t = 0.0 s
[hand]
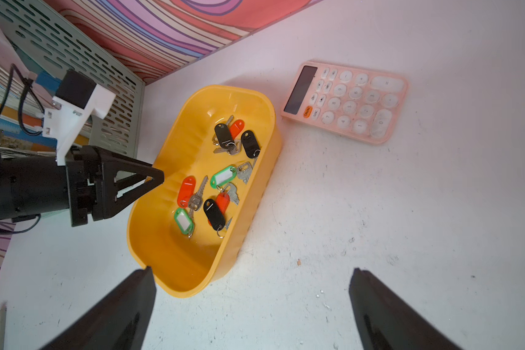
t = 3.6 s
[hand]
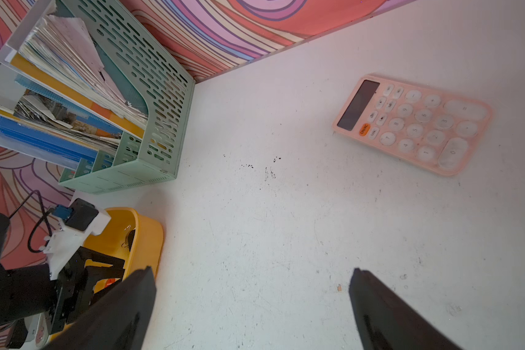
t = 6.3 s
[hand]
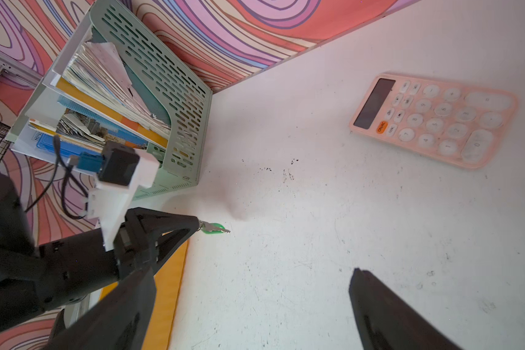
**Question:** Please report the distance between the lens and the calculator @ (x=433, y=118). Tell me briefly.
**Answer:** Relative to the camera, the calculator @ (x=433, y=118) sits at a depth of 24.0 centimeters.

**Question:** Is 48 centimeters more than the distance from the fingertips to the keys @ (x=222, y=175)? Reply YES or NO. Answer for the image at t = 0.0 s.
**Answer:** YES.

